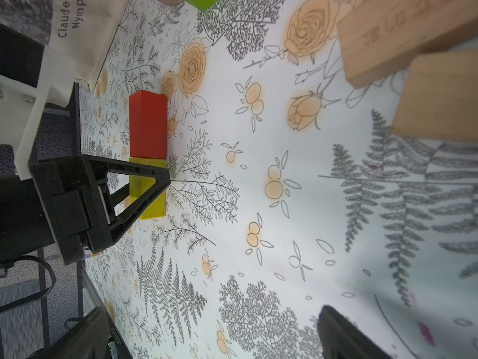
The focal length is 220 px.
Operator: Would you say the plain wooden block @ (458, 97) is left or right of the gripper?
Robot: Right
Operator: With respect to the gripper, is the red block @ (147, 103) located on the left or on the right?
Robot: Left
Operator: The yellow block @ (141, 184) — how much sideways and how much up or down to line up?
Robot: Left 0.067 metres and up 0.004 metres
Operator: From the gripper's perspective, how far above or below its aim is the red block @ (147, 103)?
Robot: Up 0.068 metres
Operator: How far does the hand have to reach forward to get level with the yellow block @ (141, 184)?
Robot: Approximately 0.125 metres
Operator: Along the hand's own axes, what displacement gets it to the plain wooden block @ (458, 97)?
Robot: Right 0.077 metres, up 0.083 metres and forward 0.011 metres
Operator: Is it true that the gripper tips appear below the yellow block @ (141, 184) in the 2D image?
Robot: Yes
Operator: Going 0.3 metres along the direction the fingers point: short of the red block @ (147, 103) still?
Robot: No
